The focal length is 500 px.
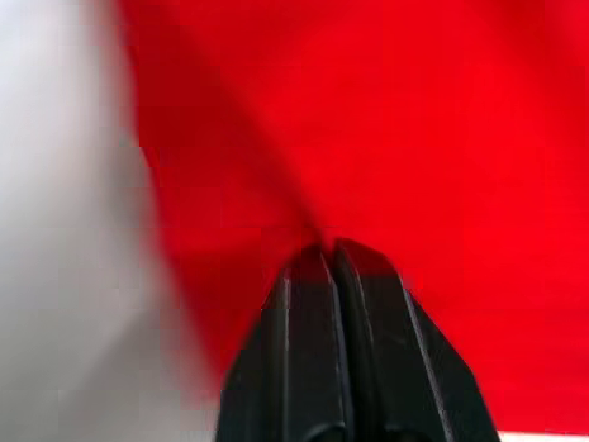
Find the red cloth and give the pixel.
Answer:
(428, 93)

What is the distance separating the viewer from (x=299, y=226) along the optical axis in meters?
0.102

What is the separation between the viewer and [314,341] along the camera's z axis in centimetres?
6.4

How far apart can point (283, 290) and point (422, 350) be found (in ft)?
0.070

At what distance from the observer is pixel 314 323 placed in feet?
0.217

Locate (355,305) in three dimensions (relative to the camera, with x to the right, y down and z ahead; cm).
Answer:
(0.8, 1.2, 6.9)

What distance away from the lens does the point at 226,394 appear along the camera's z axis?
62 mm

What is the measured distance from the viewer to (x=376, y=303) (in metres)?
0.068

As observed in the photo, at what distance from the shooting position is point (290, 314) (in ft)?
0.221

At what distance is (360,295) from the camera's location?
70mm

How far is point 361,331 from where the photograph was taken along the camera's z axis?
0.215 ft

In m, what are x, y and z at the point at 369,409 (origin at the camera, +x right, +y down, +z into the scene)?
(0.009, 0.022, 0.059)
